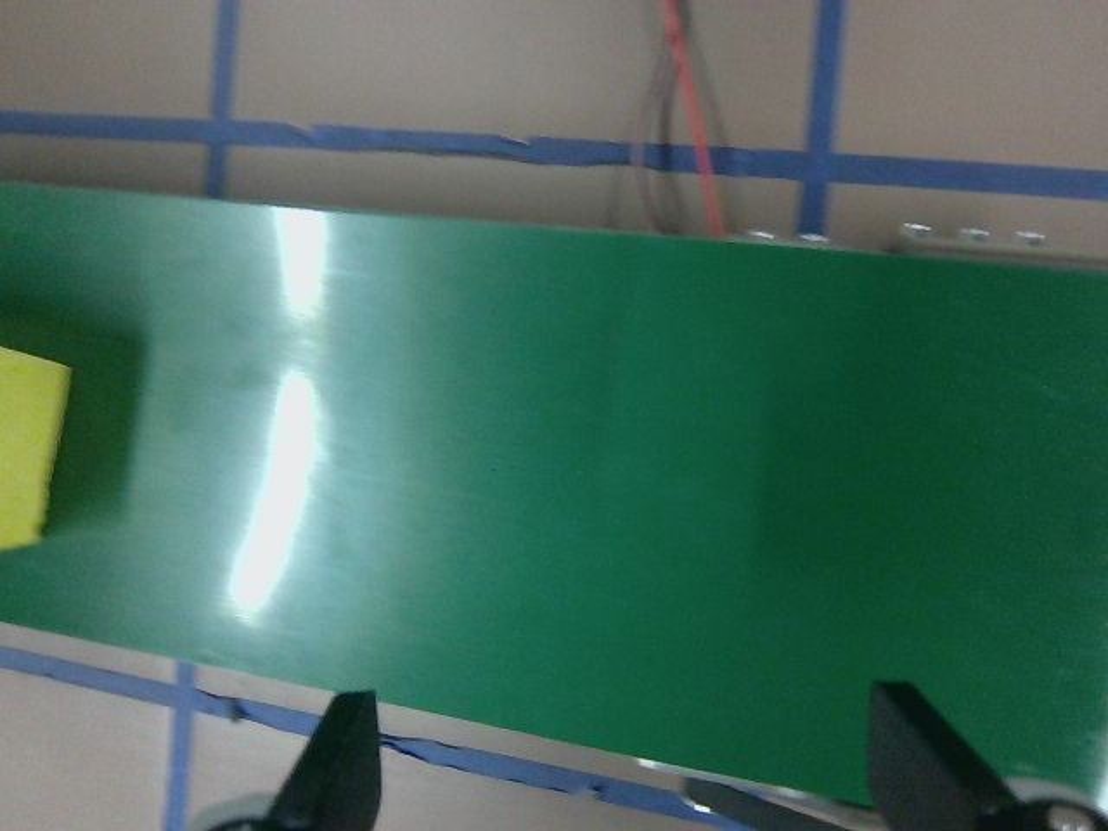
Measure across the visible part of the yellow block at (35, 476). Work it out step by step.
Real span ≈ 6.3 cm
Edge pixels: (35, 359), (35, 541)
Span in pixels = 541 - 359 = 182 px
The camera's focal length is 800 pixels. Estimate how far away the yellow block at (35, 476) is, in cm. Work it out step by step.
Depth = focal length × real span / span in pixels = 800 × 6.3 / 182 = 27.7 cm
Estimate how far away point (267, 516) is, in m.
0.255
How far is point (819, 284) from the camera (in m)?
0.216
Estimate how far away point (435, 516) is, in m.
0.244
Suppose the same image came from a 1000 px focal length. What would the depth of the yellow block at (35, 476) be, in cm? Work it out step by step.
Depth = focal length × real span / span in pixels = 1000 × 6.3 / 182 = 34.6 cm
